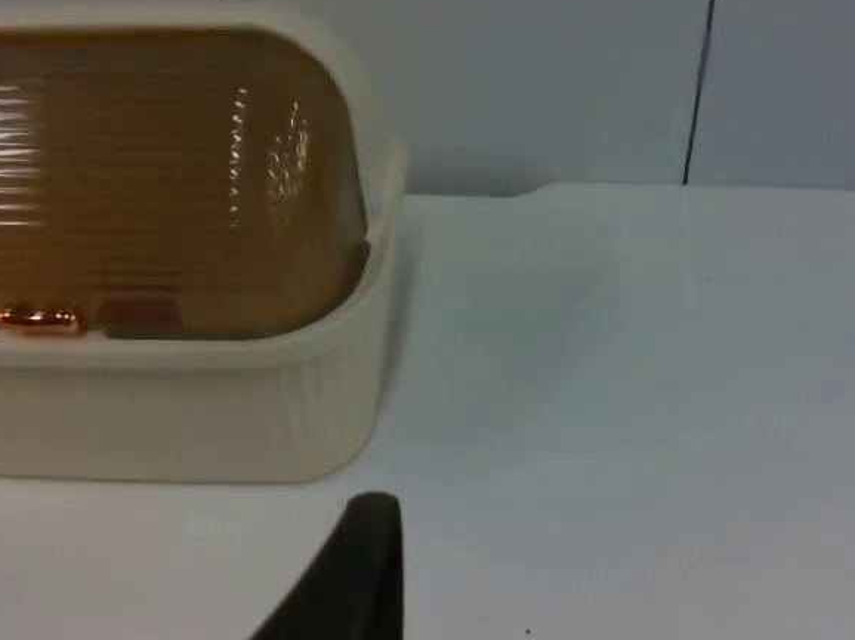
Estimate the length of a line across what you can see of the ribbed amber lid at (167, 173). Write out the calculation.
True span ~ 16.3 cm
Endpoints: (167, 30), (167, 337)
Span in the image = 337 - 30 = 307 px
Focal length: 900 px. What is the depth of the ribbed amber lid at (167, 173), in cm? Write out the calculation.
Distance from the camera = focal length * true span / span in the image = 900 * 16.3 / 307 = 47.8 cm
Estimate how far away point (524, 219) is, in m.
0.797
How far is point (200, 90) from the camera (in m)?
0.469
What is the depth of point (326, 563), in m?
0.093
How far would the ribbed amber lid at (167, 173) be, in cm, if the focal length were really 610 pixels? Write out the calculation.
Distance from the camera = focal length * true span / span in the image = 610 * 16.3 / 307 = 32.4 cm
